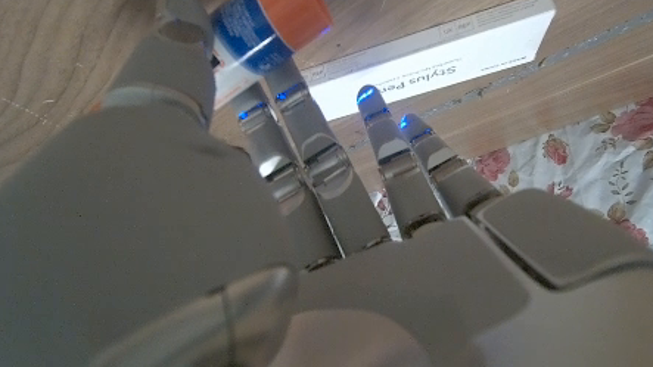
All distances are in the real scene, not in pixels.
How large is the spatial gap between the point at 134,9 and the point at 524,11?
226 millimetres

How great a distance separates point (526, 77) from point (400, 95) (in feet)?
0.47

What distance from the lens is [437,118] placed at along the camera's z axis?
0.37m

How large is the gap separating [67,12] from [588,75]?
430 millimetres

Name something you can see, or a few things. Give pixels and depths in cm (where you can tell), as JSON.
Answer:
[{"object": "paper", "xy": [432, 58], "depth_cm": 22.2}, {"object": "glue stick", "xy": [269, 21]}]

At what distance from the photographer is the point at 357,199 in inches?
4.44

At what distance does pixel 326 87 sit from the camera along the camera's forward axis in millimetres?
245

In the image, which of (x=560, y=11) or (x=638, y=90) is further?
(x=638, y=90)

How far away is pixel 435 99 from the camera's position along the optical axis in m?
0.32

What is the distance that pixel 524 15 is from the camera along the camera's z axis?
0.20m

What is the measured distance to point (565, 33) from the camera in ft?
0.78

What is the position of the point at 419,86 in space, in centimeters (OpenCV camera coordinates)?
(7.6, -7.3, 25.7)

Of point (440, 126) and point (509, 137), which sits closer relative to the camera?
point (440, 126)

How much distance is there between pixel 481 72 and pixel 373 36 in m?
0.10

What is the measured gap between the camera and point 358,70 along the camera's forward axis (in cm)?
23.0

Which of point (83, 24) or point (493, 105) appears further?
point (493, 105)

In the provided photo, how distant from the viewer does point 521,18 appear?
196 mm

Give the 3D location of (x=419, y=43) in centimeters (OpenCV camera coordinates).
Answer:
(6.5, -8.9, 21.7)
